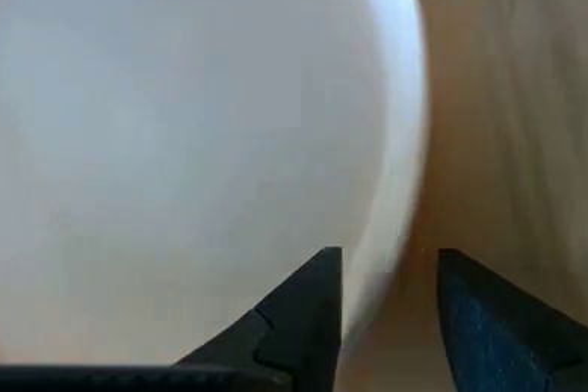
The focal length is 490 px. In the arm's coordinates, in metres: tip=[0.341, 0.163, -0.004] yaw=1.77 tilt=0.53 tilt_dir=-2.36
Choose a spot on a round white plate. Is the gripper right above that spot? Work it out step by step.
Round white plate: at (186, 105)
Where the gripper would land: (402, 269)
Error right in the image ≈ -0.060 m
Error up in the image ≈ 0.044 m
Image right, in the arm's axes = (cos(yaw), sin(yaw)) = (cos(1.77), sin(1.77)) = (-0.198, 0.980)
Image up, in the arm's axes = (-sin(yaw), cos(yaw)) = (-0.980, -0.198)
Move = error right × image right + error up × image up = -0.060 × (-0.198, 0.980) + 0.044 × (-0.980, -0.198) = (-0.031, -0.068) m
Target = tip + move = (0.341, 0.163) + (-0.031, -0.068) = (0.310, 0.095) m
Length of the move = √((-0.031)² + (-0.068)²) = 0.075 m
Lined up (within 0.02 m)? 0.075 ≥ 0.02, so no
